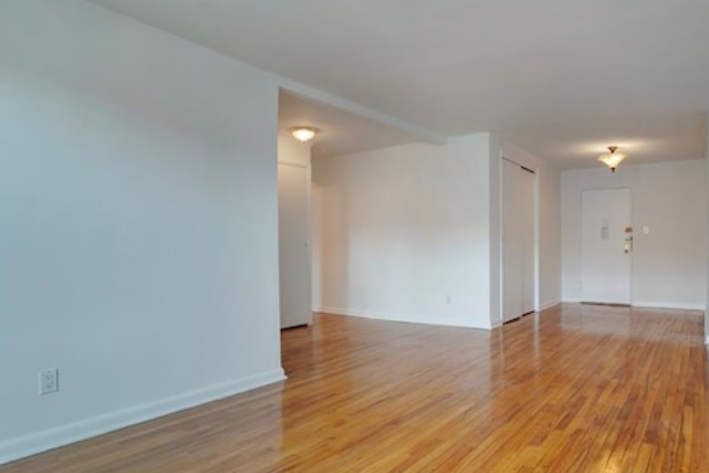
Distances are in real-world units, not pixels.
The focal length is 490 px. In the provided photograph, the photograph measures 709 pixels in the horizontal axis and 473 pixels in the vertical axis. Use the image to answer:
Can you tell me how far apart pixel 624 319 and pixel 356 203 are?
4.10 meters

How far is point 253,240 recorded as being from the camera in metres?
3.79

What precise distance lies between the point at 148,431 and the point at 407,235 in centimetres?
434

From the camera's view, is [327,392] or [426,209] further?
[426,209]

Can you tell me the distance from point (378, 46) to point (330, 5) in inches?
23.9

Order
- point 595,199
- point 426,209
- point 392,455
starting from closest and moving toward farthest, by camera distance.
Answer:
point 392,455 < point 426,209 < point 595,199

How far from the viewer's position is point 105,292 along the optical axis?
295 cm

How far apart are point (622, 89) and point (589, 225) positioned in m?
4.94

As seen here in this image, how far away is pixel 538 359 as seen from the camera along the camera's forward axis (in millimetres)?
4348

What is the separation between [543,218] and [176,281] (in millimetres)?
6139

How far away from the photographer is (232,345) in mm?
3627

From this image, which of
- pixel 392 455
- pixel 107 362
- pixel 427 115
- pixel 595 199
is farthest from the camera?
pixel 595 199

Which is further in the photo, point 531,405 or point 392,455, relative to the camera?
point 531,405

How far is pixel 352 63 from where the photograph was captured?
3.65 meters

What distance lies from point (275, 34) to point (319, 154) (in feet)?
13.6

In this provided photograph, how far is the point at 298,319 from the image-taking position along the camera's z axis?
21.5 feet

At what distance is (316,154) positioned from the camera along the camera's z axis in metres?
7.32

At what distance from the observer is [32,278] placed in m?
2.68

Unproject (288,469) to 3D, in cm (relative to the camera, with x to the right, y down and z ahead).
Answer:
(-30, 110, 236)

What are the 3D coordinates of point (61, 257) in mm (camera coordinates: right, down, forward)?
(-1532, 110, 2778)

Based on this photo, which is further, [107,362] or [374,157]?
[374,157]

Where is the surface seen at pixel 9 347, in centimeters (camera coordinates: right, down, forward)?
(-167, 54, 260)

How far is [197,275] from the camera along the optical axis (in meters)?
3.41
